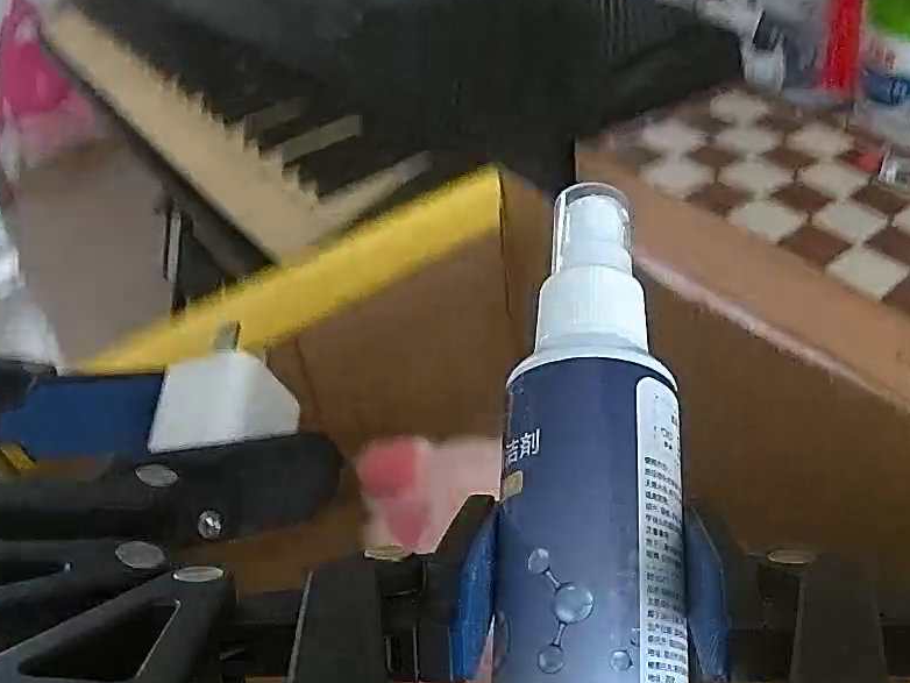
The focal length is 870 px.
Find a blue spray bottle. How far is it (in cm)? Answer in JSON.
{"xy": [592, 540], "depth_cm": 11.6}
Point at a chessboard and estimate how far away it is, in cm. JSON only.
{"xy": [861, 226], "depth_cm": 42.3}
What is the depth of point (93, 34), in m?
0.878
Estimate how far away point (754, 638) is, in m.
0.090
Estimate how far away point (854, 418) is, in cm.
23.6
